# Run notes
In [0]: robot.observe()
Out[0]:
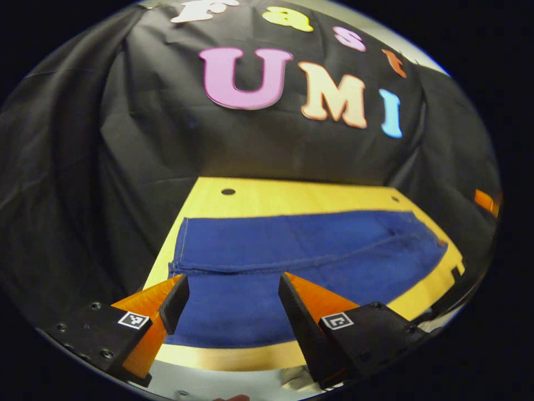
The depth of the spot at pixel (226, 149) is 23.6 inches.
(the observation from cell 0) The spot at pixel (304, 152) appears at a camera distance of 25.4 inches.
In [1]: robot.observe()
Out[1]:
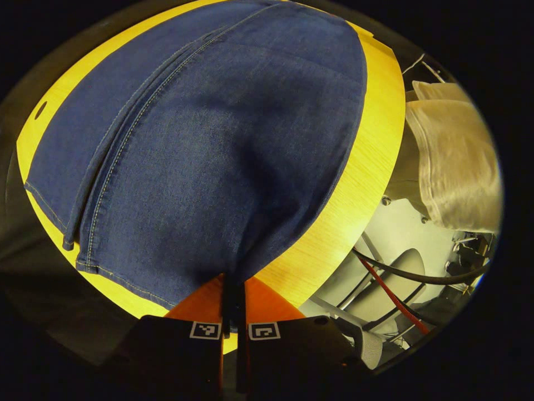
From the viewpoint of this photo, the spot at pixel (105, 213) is 3.7 inches away.
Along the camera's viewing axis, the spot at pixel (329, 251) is 5.1 inches out.
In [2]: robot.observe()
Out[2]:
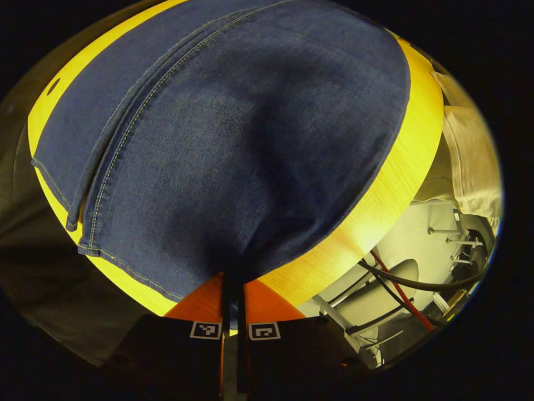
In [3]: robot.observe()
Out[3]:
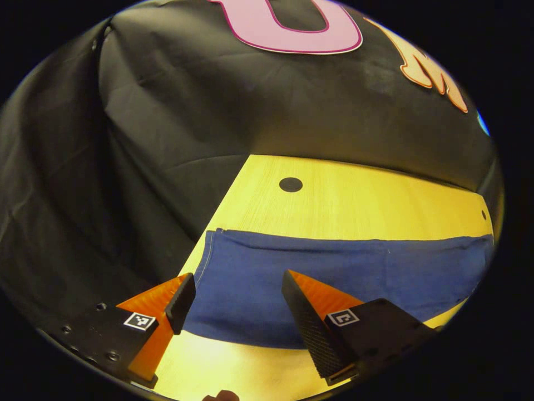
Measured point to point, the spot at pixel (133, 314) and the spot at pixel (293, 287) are 4.2 inches apart.
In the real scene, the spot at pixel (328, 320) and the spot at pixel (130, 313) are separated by 3.9 inches, point to point.
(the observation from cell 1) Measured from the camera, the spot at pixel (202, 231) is 4.3 inches away.
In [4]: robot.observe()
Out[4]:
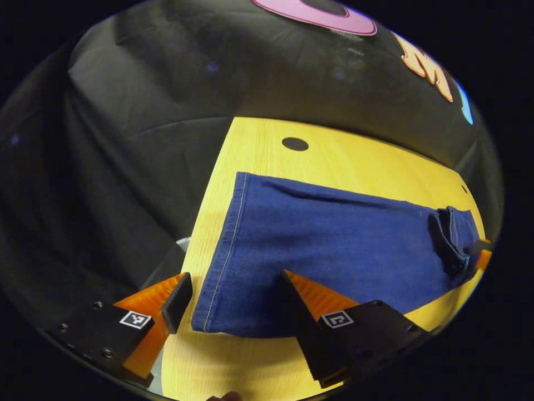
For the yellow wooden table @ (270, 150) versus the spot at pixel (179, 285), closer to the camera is the spot at pixel (179, 285).
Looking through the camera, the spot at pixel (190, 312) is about 4.4 inches away.
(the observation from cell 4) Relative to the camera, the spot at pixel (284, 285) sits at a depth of 4.9 inches.
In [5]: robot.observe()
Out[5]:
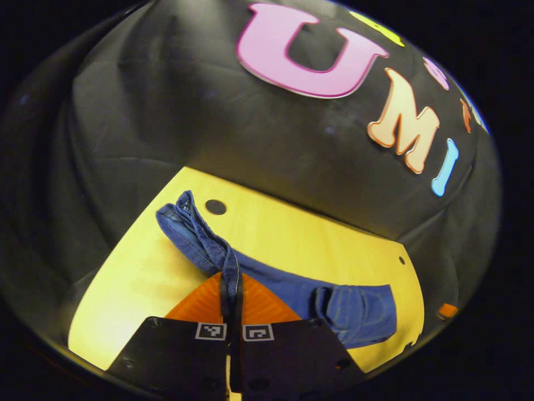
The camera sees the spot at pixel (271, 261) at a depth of 13.0 inches.
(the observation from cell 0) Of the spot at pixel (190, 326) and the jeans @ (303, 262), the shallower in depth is the spot at pixel (190, 326).
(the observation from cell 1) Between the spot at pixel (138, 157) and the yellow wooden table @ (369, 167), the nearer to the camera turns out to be the spot at pixel (138, 157).
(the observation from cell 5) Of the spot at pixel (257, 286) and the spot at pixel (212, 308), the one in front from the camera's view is the spot at pixel (212, 308).
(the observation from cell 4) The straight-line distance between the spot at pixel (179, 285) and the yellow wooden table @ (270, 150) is 10.6 inches.
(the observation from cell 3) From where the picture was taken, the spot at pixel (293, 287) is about 4.6 inches away.
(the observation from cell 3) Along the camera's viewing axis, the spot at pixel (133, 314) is 2.0 inches out.
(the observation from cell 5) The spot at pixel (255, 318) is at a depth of 3.1 inches.
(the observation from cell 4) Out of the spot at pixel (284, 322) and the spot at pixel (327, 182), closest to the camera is the spot at pixel (284, 322).
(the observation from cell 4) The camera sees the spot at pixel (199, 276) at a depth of 5.4 inches.
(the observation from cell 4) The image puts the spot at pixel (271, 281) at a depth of 5.6 inches.
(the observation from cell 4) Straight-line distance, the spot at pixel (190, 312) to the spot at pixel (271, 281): 3.0 inches.
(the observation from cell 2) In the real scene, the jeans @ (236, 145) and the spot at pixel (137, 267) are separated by 5.4 inches, point to point.
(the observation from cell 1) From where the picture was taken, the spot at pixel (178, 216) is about 4.1 inches away.
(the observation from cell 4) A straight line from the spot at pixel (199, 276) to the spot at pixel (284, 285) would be 3.0 inches long.
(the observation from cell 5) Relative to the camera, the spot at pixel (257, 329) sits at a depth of 2.4 inches.
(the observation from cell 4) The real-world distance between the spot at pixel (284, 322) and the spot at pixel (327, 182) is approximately 8.5 inches.
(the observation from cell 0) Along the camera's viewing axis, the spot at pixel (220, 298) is 9.2 inches out.
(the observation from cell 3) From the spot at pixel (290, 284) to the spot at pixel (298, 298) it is 0.7 inches.
